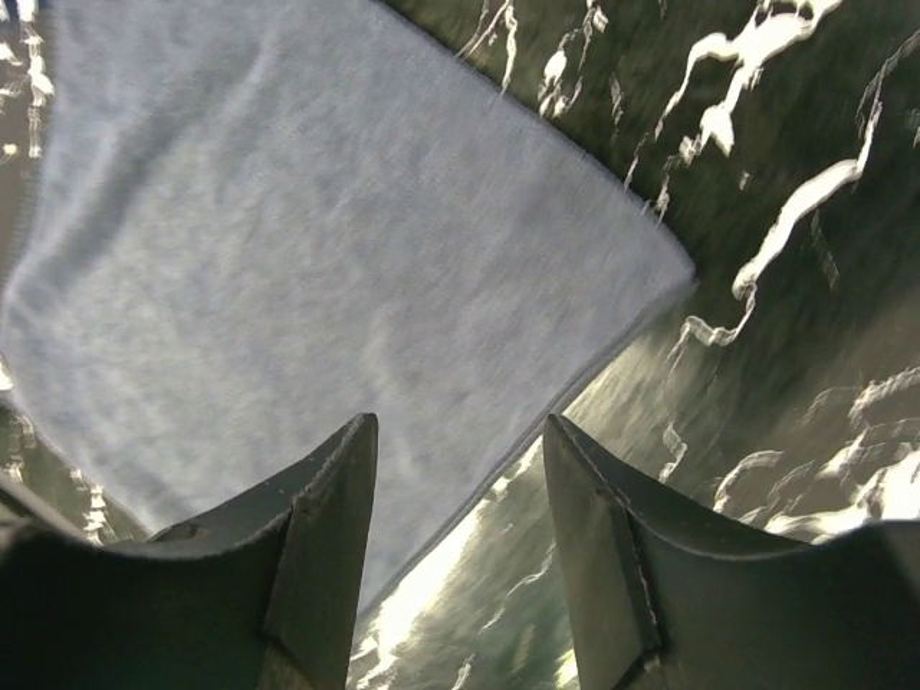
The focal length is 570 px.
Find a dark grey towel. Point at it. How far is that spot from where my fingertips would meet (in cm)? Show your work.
Where the fingertips would meet: pixel (459, 424), depth ≈ 14.9 cm
Dark grey towel: pixel (302, 226), depth ≈ 24.4 cm
Ahead = object depth − fingertip depth = 24.4 − 14.9 = 9.5 cm
Right of the fingertips ≈ -6.9 cm
Down from the fingertips ≈ -7.4 cm
Total distance = √(ahead² + right² + down²) = √(9.5² + (-6.9)² + (-7.4)²) = 13.9 cm
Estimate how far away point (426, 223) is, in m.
0.226
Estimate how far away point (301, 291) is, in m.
0.256
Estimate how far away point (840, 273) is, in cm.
18.1
